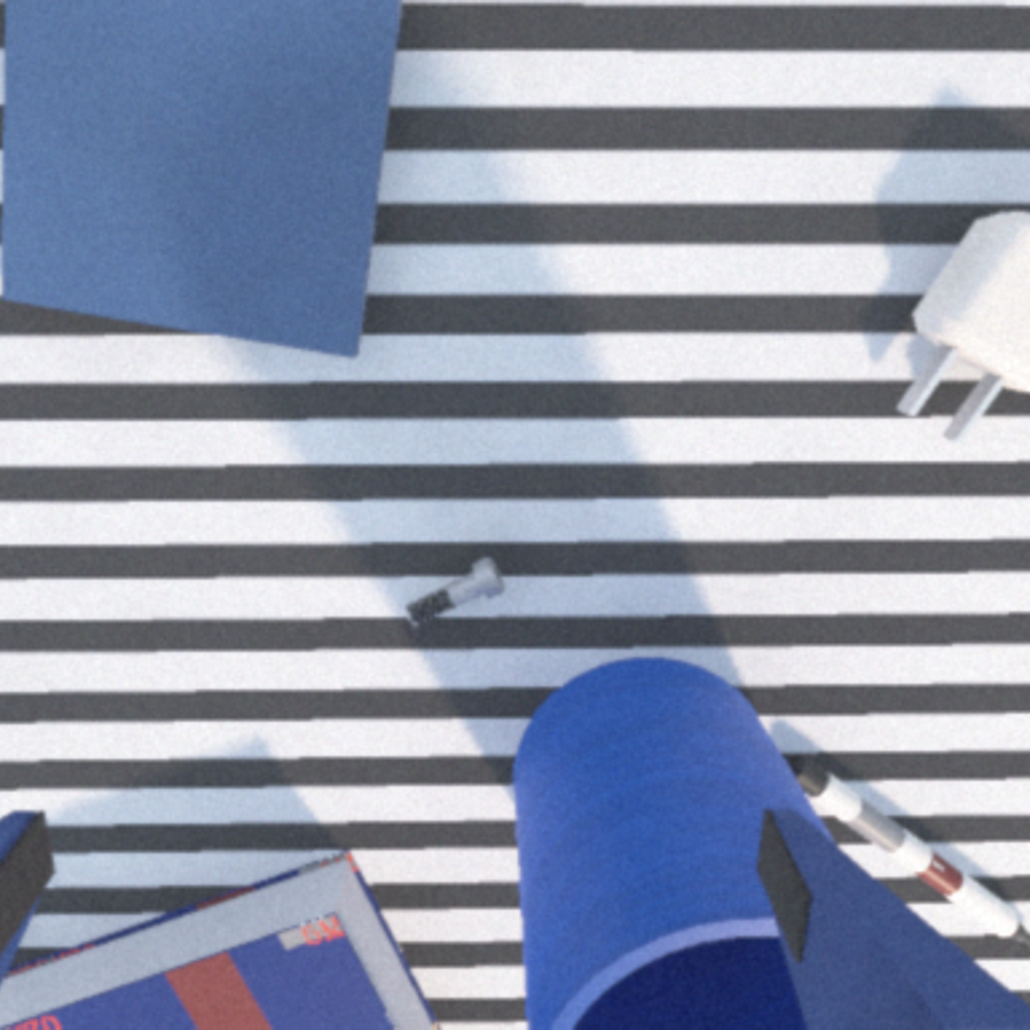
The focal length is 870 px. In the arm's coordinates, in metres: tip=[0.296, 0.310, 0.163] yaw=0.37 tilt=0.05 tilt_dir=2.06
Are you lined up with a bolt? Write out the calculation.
Bolt: pixel (457, 594)
Spot straight below the gripper: (440, 606)
Gap right in the image ~ 0.004 m
Gap up in the image ~ 0.006 m
Image right, in the arm's axes = (cos(yaw), sin(yaw)) = (cos(0.37), sin(0.37)) = (0.932, 0.362)
Image up, in the arm's axes = (-sin(yaw), cos(yaw)) = (-0.362, 0.932)
Move = gap right * image right + gap up * image up = 0.004 * (0.932, 0.362) + 0.006 * (-0.362, 0.932) = (0.002, 0.007) m
New position = tip + move = (0.296, 0.310) + (0.002, 0.007) = (0.298, 0.317) m
Distance to move = sqrt(0.002**2 + 0.007**2) = 0.007 m
Lined up (within 0.02 m)? 0.007 < 0.02, so yes
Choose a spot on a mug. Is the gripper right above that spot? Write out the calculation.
Mug: pixel (650, 854)
Spot straight below the gripper: (440, 606)
Gap right in the image ~ 0.039 m
Gap up in the image ~ -0.016 m
Image right, in the arm's axes = (cos(yaw), sin(yaw)) = (cos(0.37), sin(0.37)) = (0.932, 0.362)
Image up, in the arm's axes = (-sin(yaw), cos(yaw)) = (-0.362, 0.932)
Move = gap right * image right + gap up * image up = 0.039 * (0.932, 0.362) + (-0.016) * (-0.362, 0.932) = (0.042, -0.001) m
New position = tip + move = (0.296, 0.310) + (0.042, -0.001) = (0.338, 0.309) m
Distance to move = sqrt(0.042**2 + (-0.001)**2) = 0.042 m
Lined up (within 0.02 m)? 0.042 >= 0.02, so no
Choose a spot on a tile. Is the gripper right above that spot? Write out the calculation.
Tile: pixel (197, 162)
Spot straight below the gripper: (440, 606)
Gap right in the image ~ -0.050 m
Gap up in the image ~ 0.100 m
Image right, in the arm's axes = (cos(yaw), sin(yaw)) = (cos(0.37), sin(0.37)) = (0.932, 0.362)
Image up, in the arm's axes = (-sin(yaw), cos(yaw)) = (-0.362, 0.932)
Move = gap right * image right + gap up * image up = -0.050 * (0.932, 0.362) + 0.100 * (-0.362, 0.932) = (-0.083, 0.075) m
New position = tip + move = (0.296, 0.310) + (-0.083, 0.075) = (0.213, 0.385) m
Distance to move = sqrt((-0.083)**2 + 0.075**2) = 0.112 m
Lined up (within 0.02 m)? 0.112 >= 0.02, so no
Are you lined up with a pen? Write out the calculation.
Pen: pixel (907, 848)
Spot straight below the gripper: (440, 606)
Gap right in the image ~ 0.121 m
Gap up in the image ~ -0.063 m
Image right, in the arm's axes = (cos(yaw), sin(yaw)) = (cos(0.37), sin(0.37)) = (0.932, 0.362)
Image up, in the arm's axes = (-sin(yaw), cos(yaw)) = (-0.362, 0.932)
Move = gap right * image right + gap up * image up = 0.121 * (0.932, 0.362) + (-0.063) * (-0.362, 0.932) = (0.136, -0.015) m
New position = tip + move = (0.296, 0.310) + (0.136, -0.015) = (0.432, 0.295) m
Distance to move = sqrt(0.136**2 + (-0.015)**2) = 0.137 m
Lined up (within 0.02 m)? 0.137 >= 0.02, so no
